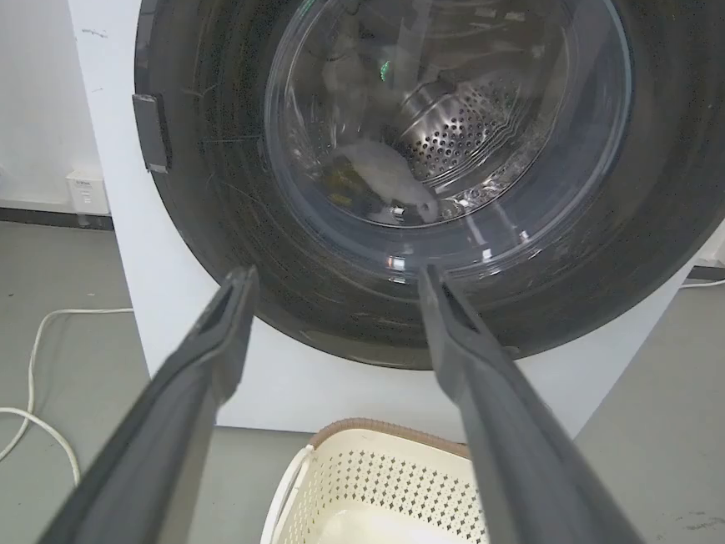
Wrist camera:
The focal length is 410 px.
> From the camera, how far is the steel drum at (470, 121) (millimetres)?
It's roughly 388 millimetres from the lens.
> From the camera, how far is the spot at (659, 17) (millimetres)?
It's roughly 285 millimetres from the lens.
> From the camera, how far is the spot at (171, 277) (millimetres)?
It's roughly 438 millimetres from the lens.
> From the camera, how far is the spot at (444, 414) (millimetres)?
It's roughly 584 millimetres from the lens.
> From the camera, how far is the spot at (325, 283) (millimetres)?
It's roughly 416 millimetres from the lens.
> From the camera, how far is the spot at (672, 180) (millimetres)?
It's roughly 338 millimetres from the lens.
